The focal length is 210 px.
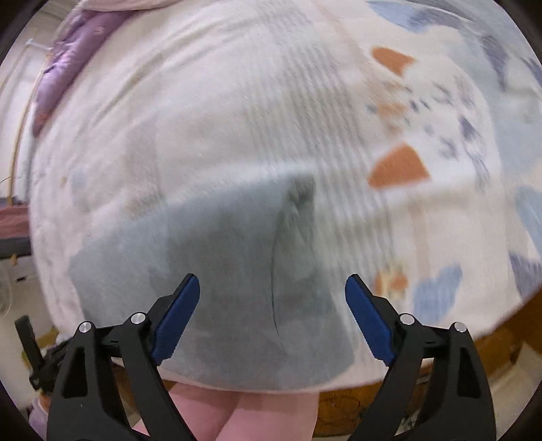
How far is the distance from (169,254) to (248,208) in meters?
0.123

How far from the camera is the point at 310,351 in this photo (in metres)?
0.206

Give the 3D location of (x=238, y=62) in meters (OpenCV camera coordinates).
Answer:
(-0.046, -0.224, 0.231)

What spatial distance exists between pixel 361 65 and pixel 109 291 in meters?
0.539

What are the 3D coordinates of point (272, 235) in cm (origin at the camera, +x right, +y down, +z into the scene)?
(0.2, 1.6, 21.5)

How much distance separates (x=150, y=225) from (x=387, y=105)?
1.106 feet

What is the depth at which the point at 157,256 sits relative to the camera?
0.248 metres

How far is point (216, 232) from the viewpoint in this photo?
22.5 cm

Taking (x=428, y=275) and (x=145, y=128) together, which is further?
(x=145, y=128)

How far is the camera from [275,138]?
0.733ft

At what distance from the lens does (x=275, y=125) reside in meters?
0.222

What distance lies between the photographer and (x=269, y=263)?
0.707 ft

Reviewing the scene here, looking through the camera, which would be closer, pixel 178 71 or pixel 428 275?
pixel 428 275

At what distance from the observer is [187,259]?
23.5 cm

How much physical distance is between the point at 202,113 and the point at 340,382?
393mm

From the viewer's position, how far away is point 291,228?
21.3cm
